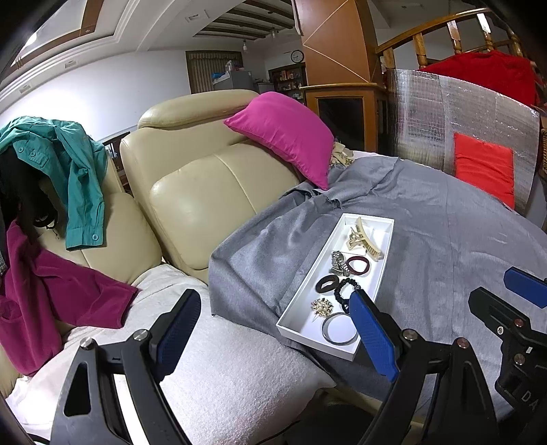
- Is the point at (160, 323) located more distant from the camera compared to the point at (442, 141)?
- Nope
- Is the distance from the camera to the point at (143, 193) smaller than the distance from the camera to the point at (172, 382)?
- Nope
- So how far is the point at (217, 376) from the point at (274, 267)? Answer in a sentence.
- The segment joining the point at (217, 376) and the point at (274, 267) has a length of 26.5cm.
